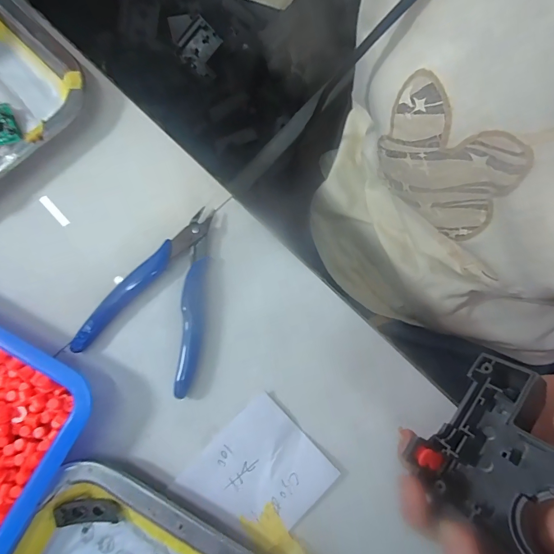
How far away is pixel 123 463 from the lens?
8.54 inches

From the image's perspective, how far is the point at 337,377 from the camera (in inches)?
9.06

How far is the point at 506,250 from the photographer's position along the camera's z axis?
238 millimetres

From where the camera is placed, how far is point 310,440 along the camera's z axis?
216mm

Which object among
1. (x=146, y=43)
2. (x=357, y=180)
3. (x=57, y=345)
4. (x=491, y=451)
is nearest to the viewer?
(x=491, y=451)

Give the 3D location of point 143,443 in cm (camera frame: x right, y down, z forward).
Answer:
(-8.2, 10.2, 21.9)

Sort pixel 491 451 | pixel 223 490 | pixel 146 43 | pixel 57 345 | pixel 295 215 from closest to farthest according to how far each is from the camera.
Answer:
pixel 491 451
pixel 223 490
pixel 57 345
pixel 295 215
pixel 146 43

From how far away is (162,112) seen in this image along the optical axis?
0.603 m

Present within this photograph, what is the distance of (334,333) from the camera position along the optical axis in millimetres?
238

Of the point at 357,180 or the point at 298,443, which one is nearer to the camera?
the point at 298,443

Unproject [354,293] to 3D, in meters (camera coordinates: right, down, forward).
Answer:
(0.082, 0.017, 0.380)

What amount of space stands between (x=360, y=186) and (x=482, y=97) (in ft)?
0.626

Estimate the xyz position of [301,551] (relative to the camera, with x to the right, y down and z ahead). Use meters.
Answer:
(0.014, 0.155, 0.202)

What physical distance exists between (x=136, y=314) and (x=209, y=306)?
1.90 inches

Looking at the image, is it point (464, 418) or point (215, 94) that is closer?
point (464, 418)

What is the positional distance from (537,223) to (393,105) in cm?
10.8

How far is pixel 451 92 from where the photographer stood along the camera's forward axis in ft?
0.606

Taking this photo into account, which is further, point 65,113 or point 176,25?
point 176,25

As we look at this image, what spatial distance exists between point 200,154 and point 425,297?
1.389ft

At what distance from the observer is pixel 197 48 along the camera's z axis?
64.8 centimetres

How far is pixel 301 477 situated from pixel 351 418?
46 mm

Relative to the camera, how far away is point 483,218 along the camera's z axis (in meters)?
0.236

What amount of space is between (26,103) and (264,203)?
10.33 inches
